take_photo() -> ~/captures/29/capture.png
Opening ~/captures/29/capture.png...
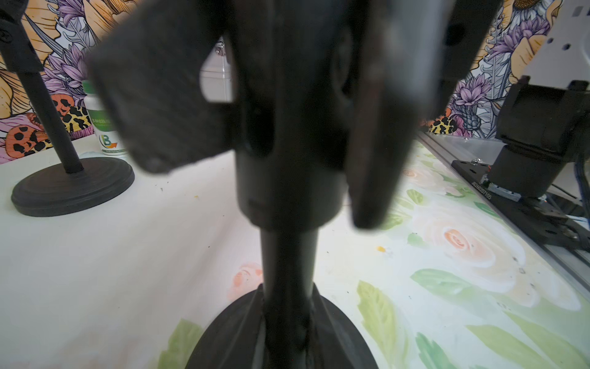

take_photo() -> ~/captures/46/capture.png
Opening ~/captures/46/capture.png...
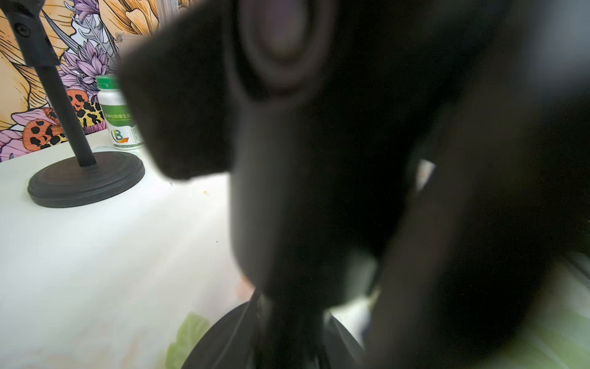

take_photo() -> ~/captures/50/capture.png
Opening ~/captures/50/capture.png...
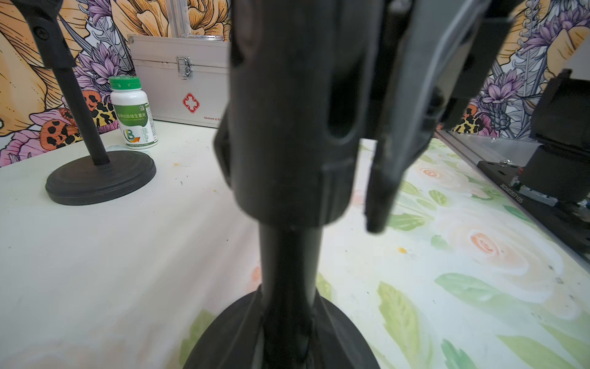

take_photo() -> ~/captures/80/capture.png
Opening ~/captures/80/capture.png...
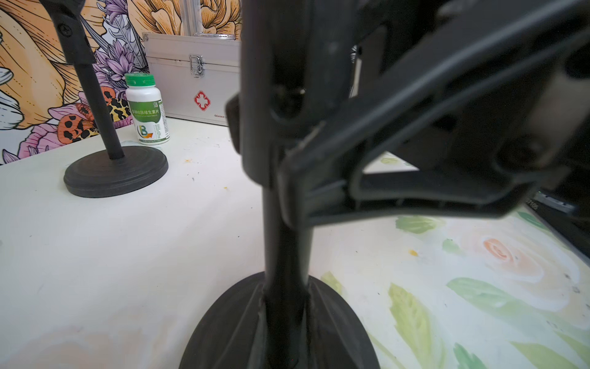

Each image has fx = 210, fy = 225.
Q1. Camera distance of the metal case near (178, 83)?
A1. 47.1 cm

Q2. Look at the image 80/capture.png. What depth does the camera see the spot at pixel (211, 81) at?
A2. 45.0 cm

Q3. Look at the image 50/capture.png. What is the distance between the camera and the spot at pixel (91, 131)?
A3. 26.0 cm

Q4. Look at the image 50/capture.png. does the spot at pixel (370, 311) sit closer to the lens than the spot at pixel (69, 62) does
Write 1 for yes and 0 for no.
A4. 1

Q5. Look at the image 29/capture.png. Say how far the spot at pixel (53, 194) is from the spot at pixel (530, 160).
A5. 59.2 cm

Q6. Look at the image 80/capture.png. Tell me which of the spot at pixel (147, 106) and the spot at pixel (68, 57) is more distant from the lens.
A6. the spot at pixel (147, 106)

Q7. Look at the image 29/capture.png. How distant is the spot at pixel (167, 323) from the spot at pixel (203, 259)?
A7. 5.5 cm

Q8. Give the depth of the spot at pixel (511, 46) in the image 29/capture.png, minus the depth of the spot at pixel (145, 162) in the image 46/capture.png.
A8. 14.9 cm

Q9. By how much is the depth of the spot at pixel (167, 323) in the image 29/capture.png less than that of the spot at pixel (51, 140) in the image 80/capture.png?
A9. 22.4 cm

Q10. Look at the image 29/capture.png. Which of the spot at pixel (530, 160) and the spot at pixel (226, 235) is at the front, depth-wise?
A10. the spot at pixel (226, 235)

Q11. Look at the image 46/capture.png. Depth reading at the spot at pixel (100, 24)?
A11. 43.6 cm

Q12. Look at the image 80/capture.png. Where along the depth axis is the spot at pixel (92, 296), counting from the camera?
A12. 15.5 cm

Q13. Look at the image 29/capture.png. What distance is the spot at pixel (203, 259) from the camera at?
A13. 19.6 cm

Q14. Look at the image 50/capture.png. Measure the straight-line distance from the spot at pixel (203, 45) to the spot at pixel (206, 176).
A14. 26.8 cm

